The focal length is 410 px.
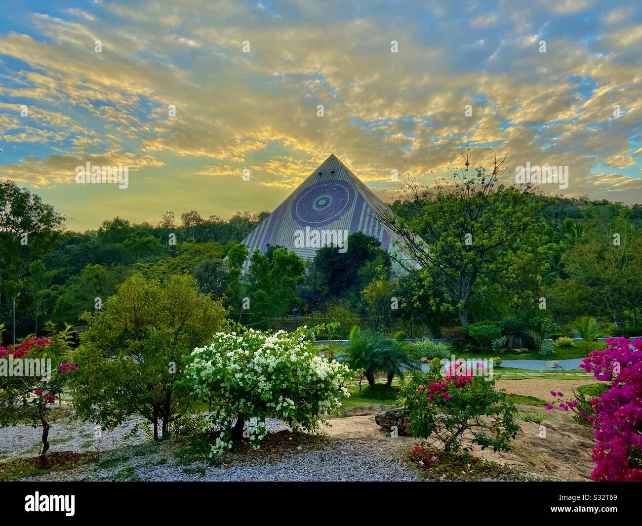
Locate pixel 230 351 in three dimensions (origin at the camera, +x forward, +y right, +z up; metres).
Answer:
(4.50, -0.99, -0.98)

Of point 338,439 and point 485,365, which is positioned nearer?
point 338,439

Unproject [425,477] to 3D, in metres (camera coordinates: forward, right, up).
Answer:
(3.80, 0.98, -2.00)

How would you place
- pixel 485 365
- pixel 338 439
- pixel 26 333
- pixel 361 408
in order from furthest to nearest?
pixel 26 333 → pixel 485 365 → pixel 361 408 → pixel 338 439

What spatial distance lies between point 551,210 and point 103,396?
180ft

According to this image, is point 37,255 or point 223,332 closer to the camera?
point 223,332

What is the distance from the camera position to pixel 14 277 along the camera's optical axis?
19.8 meters

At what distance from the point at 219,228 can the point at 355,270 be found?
33529 millimetres

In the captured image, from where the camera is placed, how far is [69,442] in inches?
249

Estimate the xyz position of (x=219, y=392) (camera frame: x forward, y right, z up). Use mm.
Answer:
(4328, -1077, -1378)

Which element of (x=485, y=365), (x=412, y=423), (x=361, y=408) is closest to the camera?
(x=412, y=423)

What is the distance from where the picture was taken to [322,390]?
14.8 feet

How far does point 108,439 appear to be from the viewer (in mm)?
6410

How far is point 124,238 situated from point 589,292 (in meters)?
42.8

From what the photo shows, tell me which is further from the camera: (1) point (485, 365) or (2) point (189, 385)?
(1) point (485, 365)

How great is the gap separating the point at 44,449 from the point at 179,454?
223 cm

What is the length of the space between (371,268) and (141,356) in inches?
862

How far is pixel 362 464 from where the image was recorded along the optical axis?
13.5ft

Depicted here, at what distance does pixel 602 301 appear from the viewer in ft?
64.7

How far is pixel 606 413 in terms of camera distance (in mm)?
3611

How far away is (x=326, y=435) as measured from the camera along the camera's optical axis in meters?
5.02

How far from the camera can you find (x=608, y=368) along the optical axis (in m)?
3.83
